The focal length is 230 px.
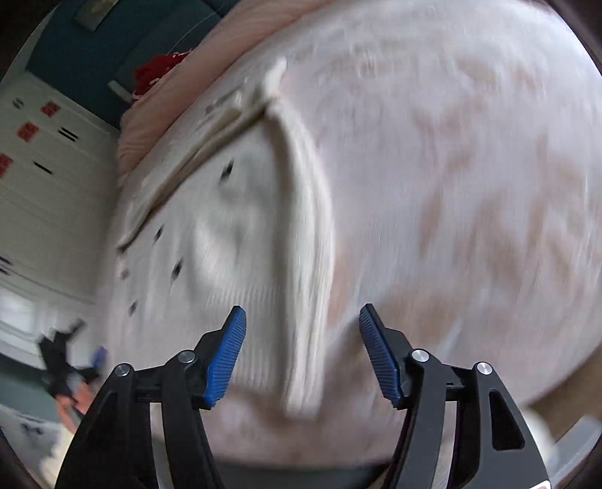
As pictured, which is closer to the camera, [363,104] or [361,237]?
[361,237]

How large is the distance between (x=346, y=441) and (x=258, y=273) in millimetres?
140

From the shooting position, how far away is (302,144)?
0.214m

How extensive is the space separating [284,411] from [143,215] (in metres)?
0.474

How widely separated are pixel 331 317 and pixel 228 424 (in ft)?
0.436

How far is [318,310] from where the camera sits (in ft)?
0.469

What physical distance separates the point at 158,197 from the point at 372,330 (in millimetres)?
452

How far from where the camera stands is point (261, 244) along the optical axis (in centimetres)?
19.5

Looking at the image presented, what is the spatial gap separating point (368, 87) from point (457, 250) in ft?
0.676

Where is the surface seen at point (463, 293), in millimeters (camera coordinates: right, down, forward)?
(80, 24, 93)

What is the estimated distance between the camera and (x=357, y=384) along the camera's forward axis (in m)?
0.115

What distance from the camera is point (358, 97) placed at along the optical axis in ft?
0.685

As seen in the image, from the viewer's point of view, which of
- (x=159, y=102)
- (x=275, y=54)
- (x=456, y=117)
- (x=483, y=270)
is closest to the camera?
(x=483, y=270)

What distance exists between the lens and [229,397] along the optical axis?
15.8 centimetres

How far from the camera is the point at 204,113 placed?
52.3 cm

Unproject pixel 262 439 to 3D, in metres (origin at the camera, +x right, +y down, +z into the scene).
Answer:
(-0.029, 0.145, 0.128)

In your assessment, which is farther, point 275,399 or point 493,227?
point 275,399

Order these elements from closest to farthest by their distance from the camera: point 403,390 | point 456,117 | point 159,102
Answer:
1. point 403,390
2. point 456,117
3. point 159,102

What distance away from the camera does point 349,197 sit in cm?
16.7

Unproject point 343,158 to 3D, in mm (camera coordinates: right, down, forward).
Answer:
(36, -73, 185)

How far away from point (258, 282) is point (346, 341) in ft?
0.278

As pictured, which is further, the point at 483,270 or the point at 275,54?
the point at 275,54

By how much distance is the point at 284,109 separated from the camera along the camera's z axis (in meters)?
0.268
